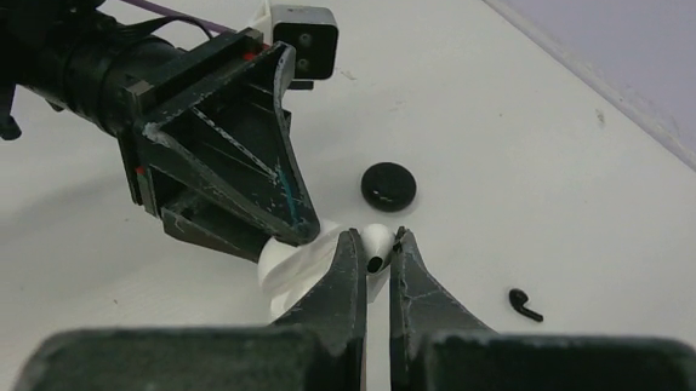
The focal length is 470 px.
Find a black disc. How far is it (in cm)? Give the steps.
Position in the image: (389, 188)
Edges: (361, 187), (416, 187)
Apparent span = 416 - 361 = 55 px
Physical span ~ 4.8 cm
Depth = focal length * physical span / apparent span = 470 * 4.8 / 55 = 41.0 cm
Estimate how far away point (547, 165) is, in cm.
48.0
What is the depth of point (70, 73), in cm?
23.5
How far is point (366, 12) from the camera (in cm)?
60.0
